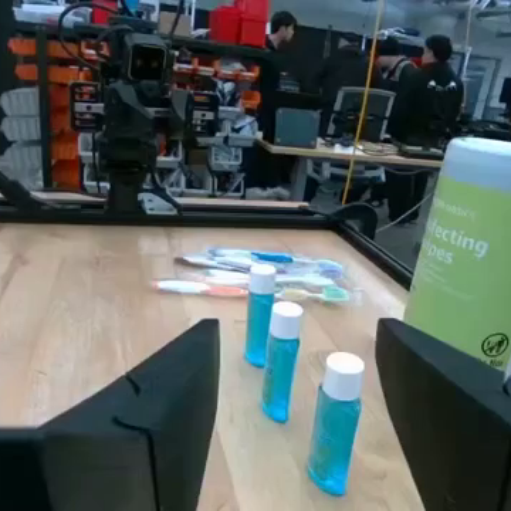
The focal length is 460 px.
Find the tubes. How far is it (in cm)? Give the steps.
Position in the image: (283, 362)
Edge pixels: (275, 420), (288, 301)
Size in the image = √((288 - 275)² + (420 - 301)²) = 120 px
Real size ≈ 9.3 cm
Depth = focal length × real size / size in the image = 460 × 9.3 / 120 = 35.6 cm
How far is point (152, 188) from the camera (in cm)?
75.4
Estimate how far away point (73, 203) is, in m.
0.742
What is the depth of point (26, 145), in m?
2.562
